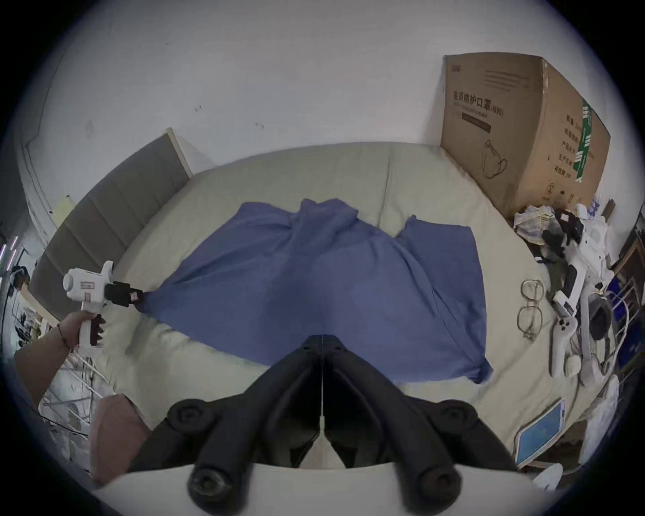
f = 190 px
So how far away from us is the wrinkled pale green bedsheet near x=413, y=173 in this picture, in inches? A rough figure will do.
=> Maybe 21 inches.
Guess how far the surface at x=217, y=369 is from the lens. (in inches) A rough figure will do.
=> It's 10 inches away.
From where the camera stands, is the surface at x=211, y=273 or the surface at x=422, y=395 closer?
=> The surface at x=422, y=395 is nearer the lens.
Which one is deeper in the image, the surface at x=291, y=157 or the surface at x=242, y=349?
=> That would be the surface at x=291, y=157.
